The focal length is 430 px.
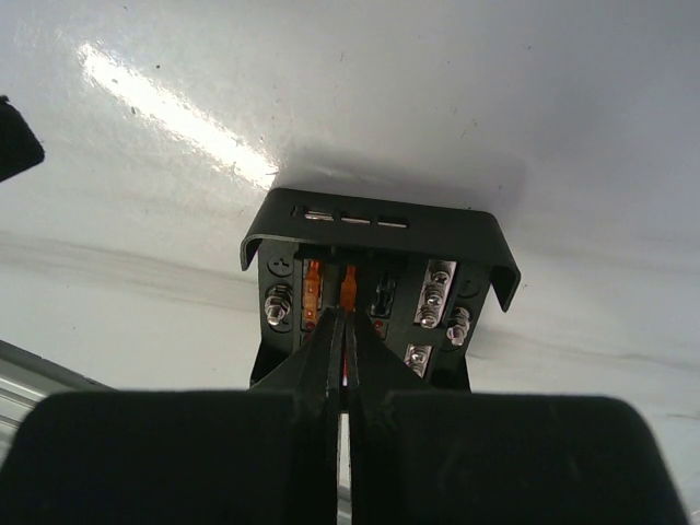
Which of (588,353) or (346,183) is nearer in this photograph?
(346,183)

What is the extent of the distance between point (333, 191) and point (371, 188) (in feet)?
0.05

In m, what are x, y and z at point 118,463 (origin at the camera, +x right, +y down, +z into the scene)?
(-0.017, 0.014, 0.030)

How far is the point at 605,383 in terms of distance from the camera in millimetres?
213

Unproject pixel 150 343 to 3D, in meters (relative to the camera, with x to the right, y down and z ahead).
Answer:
(-0.102, 0.039, 0.214)

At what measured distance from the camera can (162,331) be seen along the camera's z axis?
209 millimetres

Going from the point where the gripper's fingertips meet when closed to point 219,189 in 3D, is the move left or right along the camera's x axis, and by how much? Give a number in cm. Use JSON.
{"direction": "left", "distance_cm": 4.4}

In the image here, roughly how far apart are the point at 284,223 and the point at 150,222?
0.07m

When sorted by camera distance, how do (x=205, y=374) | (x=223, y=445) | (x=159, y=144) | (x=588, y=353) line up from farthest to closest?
1. (x=205, y=374)
2. (x=588, y=353)
3. (x=159, y=144)
4. (x=223, y=445)

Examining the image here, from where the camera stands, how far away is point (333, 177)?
0.503 ft

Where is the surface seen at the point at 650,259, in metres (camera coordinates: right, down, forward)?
(0.116, -0.002, 0.167)

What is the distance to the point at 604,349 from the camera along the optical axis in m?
0.20

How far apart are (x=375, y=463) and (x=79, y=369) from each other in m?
0.26

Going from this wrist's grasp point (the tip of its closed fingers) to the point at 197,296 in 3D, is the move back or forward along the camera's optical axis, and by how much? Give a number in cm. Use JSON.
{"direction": "forward", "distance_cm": 4.4}

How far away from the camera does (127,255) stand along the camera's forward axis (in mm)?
181

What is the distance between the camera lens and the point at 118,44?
131mm

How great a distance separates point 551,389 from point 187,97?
21.1 cm

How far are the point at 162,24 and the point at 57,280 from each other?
12.8cm

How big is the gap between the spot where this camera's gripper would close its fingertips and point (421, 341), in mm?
36

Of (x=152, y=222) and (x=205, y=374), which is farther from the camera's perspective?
(x=205, y=374)

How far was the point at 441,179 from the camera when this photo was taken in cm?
15.1

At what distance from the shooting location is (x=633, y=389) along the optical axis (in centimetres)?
21.4

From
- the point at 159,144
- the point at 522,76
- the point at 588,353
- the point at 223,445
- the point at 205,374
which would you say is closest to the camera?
the point at 223,445

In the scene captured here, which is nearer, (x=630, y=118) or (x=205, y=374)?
(x=630, y=118)

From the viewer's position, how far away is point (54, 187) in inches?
6.43

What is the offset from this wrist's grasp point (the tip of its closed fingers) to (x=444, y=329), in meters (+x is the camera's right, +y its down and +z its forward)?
(0.040, 0.006, 0.012)

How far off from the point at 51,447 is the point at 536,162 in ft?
0.49
